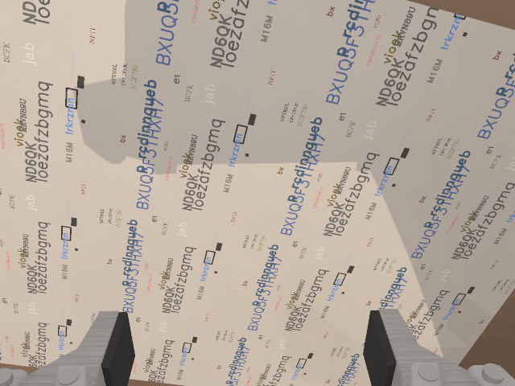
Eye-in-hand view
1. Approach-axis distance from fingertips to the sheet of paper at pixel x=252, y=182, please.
6.7 cm
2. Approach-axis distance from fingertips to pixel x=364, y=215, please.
6.9 cm
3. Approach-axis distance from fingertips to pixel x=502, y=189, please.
6.9 cm
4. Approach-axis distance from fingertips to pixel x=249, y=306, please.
7.0 cm
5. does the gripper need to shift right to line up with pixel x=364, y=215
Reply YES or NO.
YES
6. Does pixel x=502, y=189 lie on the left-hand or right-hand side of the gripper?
Right
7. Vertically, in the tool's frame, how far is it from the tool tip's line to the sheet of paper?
1.2 cm up
